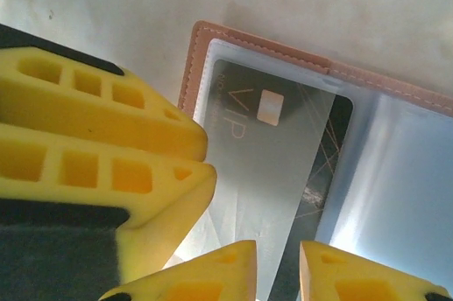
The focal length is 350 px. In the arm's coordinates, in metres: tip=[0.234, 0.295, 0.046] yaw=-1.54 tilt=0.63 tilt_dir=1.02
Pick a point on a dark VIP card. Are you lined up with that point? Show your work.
Dark VIP card: pixel (275, 129)
Spot straight below the gripper: (320, 223)
Offset right in the image ≈ -0.015 m
Offset up in the image ≈ 0.031 m
Image right, in the arm's axes = (cos(yaw), sin(yaw)) = (cos(-1.54), sin(-1.54)) = (0.031, -1.000)
Image up, in the arm's axes = (-sin(yaw), cos(yaw)) = (1.000, 0.031)
Move = offset right × image right + offset up × image up = -0.015 × (0.031, -1.000) + 0.031 × (1.000, 0.031) = (0.031, 0.016) m
Target = tip + move = (0.234, 0.295) + (0.031, 0.016) = (0.265, 0.311) m
Length of the move = √(0.031² + 0.016²) = 0.035 m
Lined up (within 0.02 m)? 0.035 ≥ 0.02, so no
